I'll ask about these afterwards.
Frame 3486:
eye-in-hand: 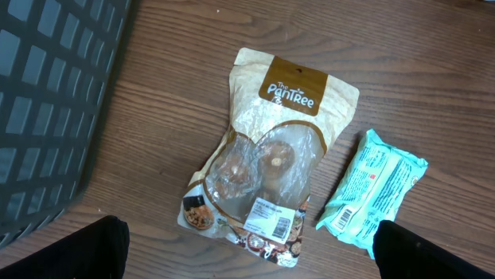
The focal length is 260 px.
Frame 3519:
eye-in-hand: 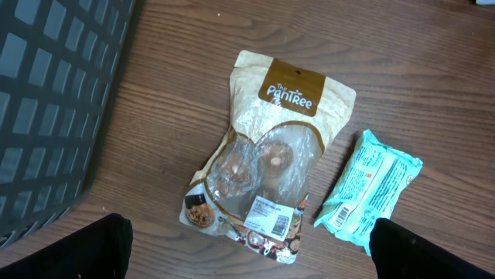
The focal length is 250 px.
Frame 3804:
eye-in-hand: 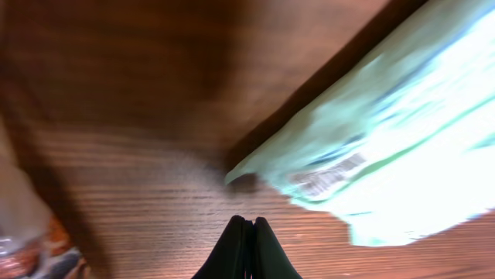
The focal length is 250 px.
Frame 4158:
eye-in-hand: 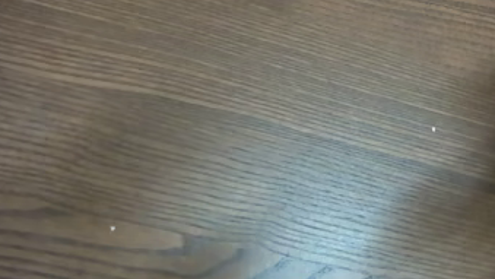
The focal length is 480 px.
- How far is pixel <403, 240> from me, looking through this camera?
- Roughly 13.0 inches
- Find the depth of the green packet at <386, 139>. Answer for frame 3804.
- Roughly 2.9 inches
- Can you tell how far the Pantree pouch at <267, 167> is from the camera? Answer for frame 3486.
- Roughly 11.1 inches
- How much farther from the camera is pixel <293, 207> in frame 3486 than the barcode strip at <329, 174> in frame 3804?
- 7.7 inches
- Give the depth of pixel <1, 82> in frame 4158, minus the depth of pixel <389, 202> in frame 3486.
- 2.0 inches
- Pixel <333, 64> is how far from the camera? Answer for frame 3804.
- Roughly 2.9 inches
